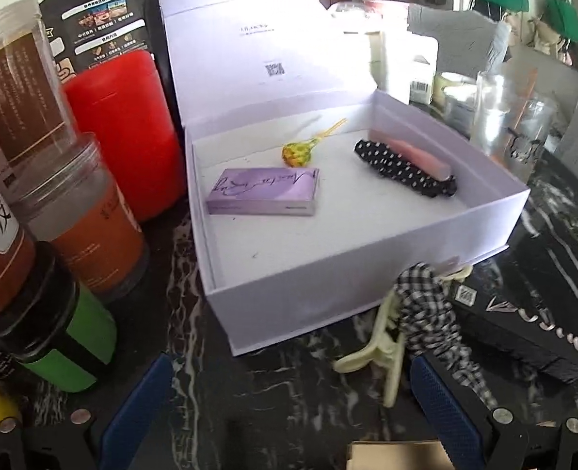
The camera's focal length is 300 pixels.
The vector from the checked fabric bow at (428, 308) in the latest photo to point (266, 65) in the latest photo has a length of 30 cm.
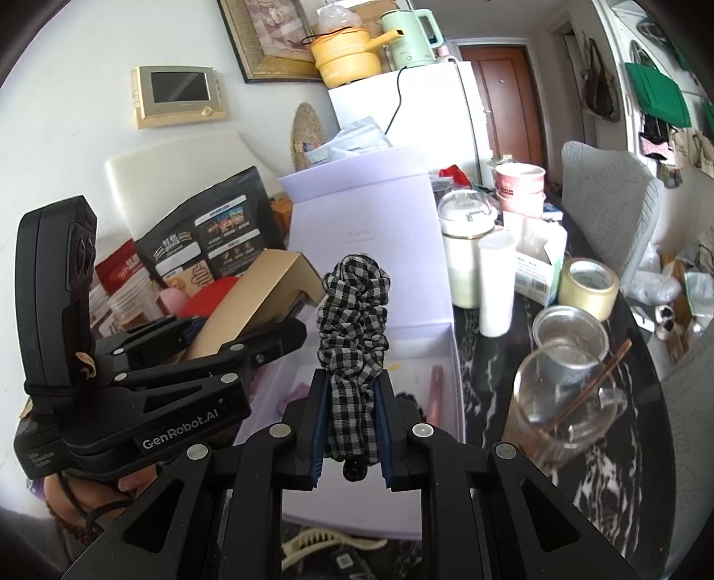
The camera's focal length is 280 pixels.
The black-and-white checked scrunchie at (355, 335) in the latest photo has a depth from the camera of 12 cm.
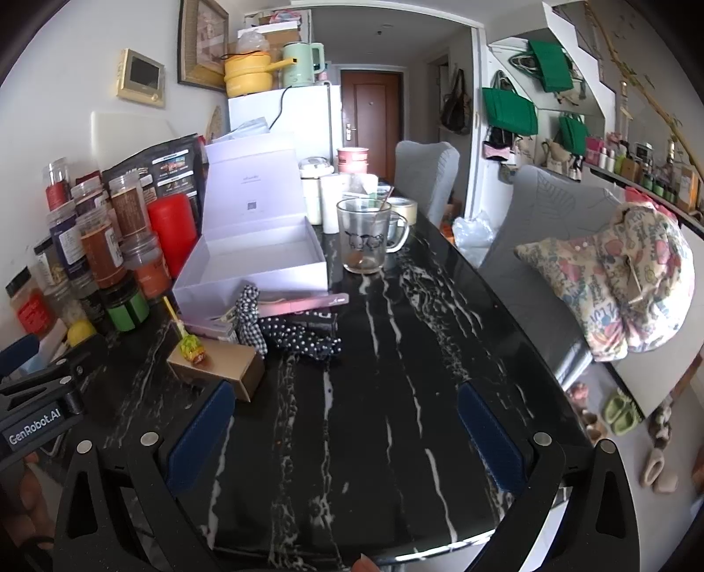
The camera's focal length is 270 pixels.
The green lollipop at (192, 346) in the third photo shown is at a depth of 23 cm.
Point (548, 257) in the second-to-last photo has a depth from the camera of 31 cm.
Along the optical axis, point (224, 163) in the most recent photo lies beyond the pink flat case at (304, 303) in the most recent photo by 23 cm.
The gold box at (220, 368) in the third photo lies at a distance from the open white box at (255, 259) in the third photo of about 30 cm.
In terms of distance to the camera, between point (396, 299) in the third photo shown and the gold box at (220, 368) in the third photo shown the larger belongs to point (396, 299) in the third photo shown.
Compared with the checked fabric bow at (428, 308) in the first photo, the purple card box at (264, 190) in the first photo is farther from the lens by 11 cm.
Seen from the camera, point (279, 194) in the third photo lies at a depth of 54 cm.
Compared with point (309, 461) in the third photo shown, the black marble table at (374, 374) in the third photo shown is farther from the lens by 8 cm.
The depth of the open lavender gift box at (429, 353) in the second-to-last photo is 33 cm.
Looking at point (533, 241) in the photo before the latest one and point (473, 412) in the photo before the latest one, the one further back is point (533, 241) in the photo before the latest one.
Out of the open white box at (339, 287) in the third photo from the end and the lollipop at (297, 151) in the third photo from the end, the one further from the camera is the lollipop.
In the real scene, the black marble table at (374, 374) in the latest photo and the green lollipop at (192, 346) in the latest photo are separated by 19 cm, point to point.
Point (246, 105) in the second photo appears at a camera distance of 55 cm.
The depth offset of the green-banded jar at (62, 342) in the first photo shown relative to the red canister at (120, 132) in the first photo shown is -8 cm.
